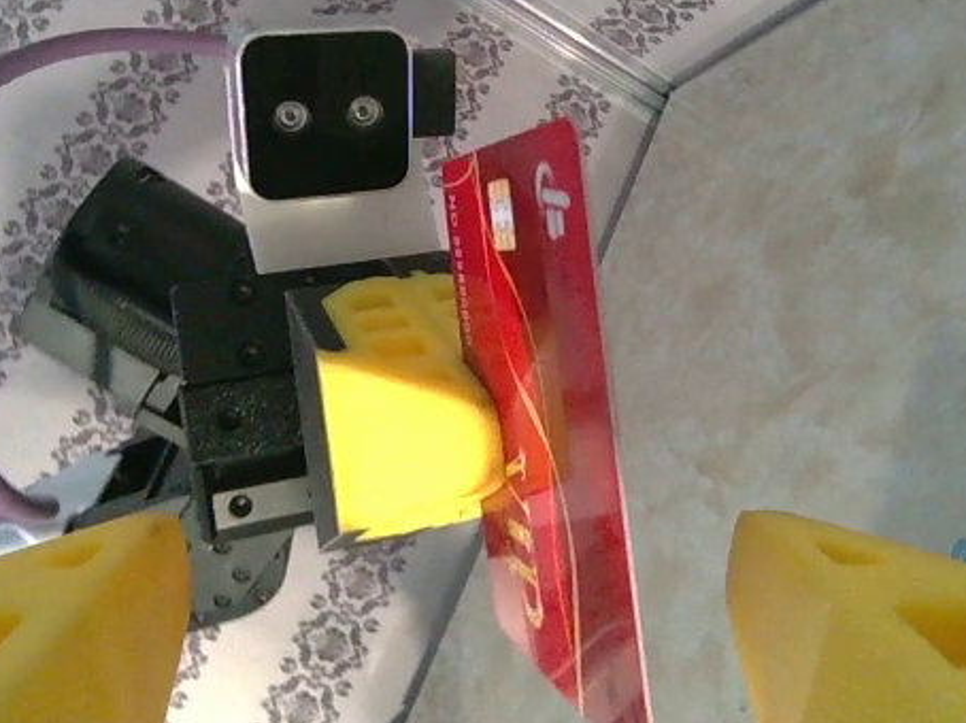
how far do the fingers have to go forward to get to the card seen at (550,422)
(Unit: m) 0.03
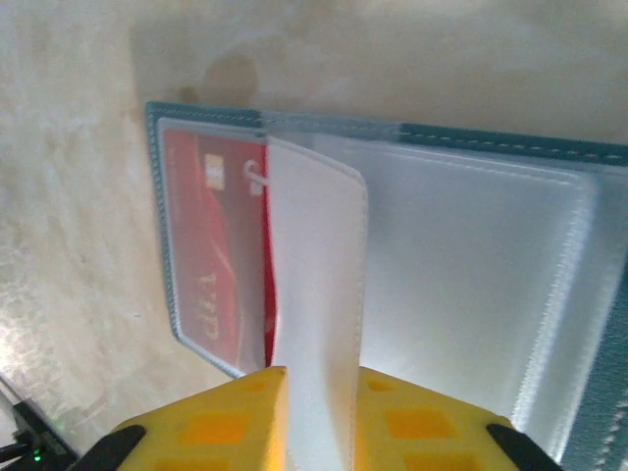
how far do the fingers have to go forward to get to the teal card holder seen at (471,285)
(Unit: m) 0.01
